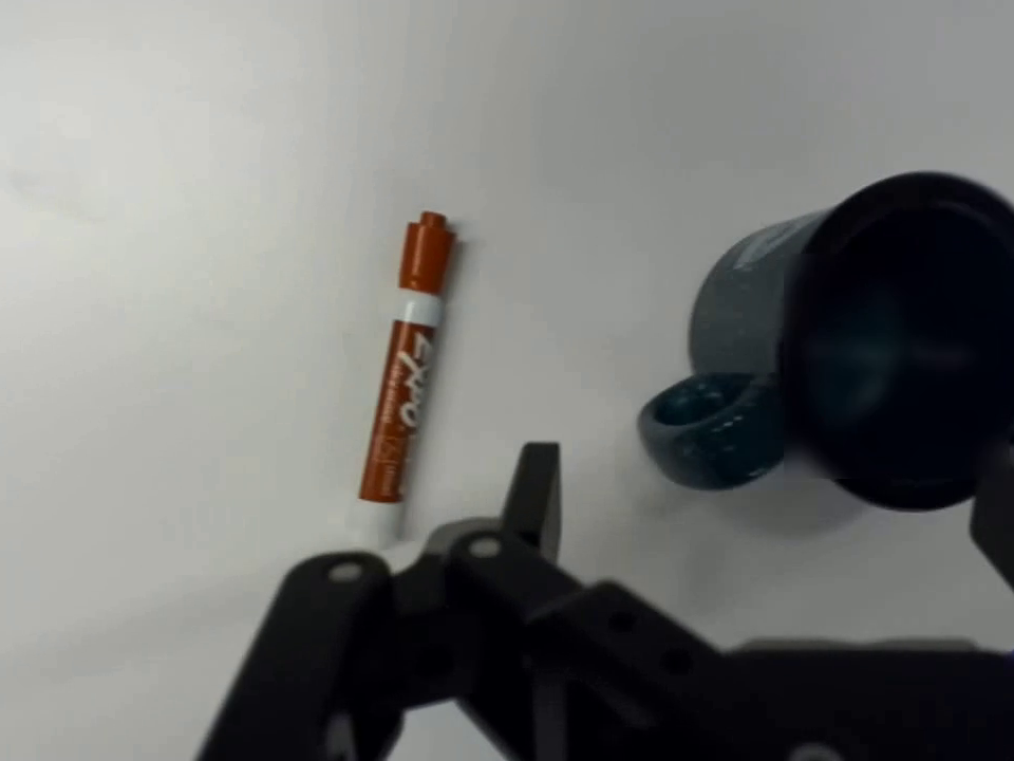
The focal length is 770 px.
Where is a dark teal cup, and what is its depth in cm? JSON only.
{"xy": [880, 313], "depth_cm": 30.0}
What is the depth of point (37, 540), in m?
0.261
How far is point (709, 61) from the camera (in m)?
0.306
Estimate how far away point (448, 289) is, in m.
0.287
